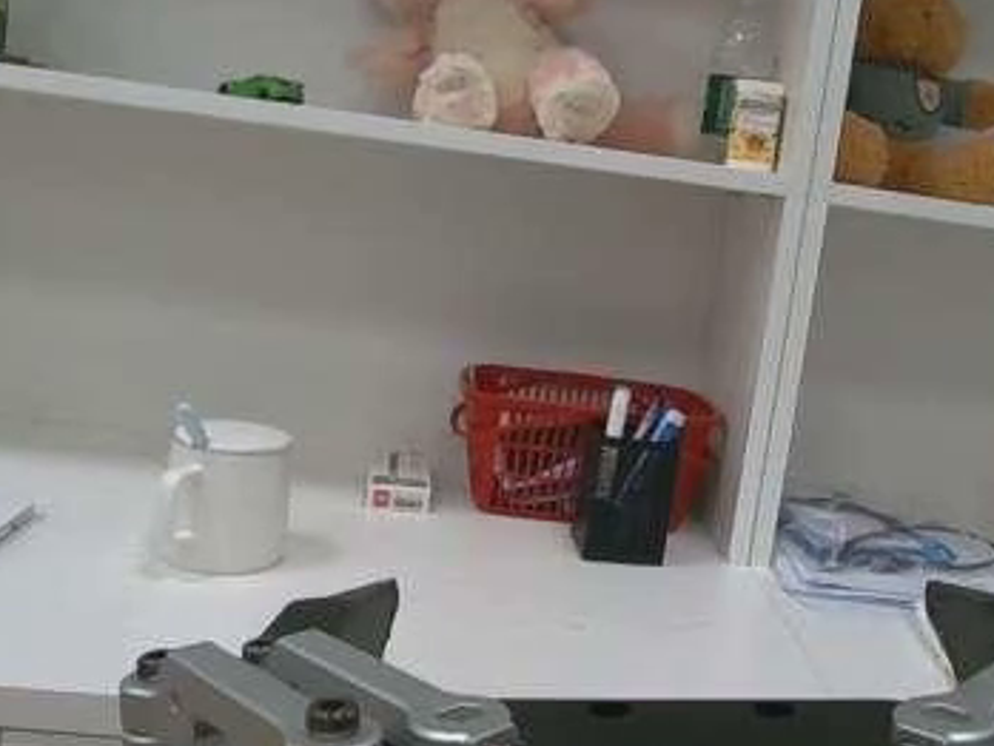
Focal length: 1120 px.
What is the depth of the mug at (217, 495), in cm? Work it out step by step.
Physical span ≈ 9.4 cm
Endpoints: (163, 483), (288, 511)
Span in the image = √((288 − 163)² + (511 − 483)²) = 128 px
Depth = focal length × physical span / span in the image = 1120 × 9.4 / 128 = 82.2 cm
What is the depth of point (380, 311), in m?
1.158
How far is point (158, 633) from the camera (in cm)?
69.0
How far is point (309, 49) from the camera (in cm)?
111.2
